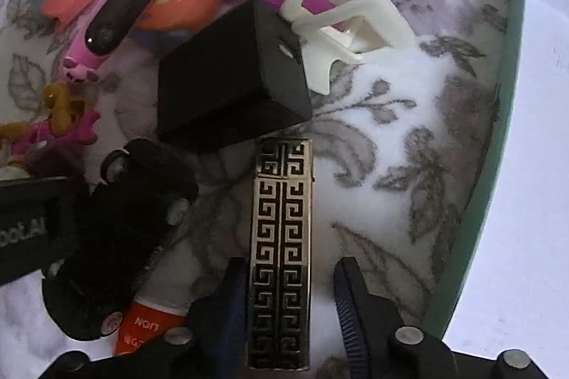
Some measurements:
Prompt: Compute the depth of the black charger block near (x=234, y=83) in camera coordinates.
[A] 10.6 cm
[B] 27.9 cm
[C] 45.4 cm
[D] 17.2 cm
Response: A

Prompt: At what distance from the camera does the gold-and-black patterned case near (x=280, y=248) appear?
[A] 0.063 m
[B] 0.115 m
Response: B

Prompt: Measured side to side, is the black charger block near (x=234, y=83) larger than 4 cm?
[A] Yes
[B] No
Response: A

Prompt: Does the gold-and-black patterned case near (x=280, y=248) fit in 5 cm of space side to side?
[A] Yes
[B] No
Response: A

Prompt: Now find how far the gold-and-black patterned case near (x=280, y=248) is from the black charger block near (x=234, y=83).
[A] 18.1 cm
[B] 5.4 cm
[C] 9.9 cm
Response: B

